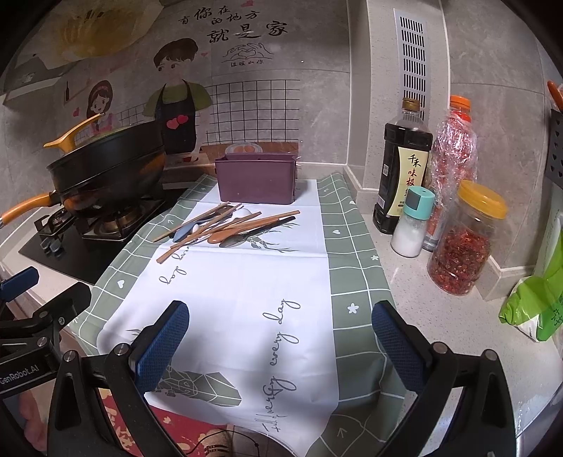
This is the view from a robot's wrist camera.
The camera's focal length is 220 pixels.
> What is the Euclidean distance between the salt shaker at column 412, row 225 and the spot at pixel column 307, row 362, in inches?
10.6 inches
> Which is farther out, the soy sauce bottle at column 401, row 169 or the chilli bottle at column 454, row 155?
the soy sauce bottle
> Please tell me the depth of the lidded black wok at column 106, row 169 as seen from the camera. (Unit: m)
0.287 metres
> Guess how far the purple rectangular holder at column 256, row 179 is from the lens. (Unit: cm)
47.7 centimetres
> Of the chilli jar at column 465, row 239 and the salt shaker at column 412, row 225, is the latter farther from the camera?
yes
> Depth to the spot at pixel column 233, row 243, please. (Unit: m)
0.377 metres
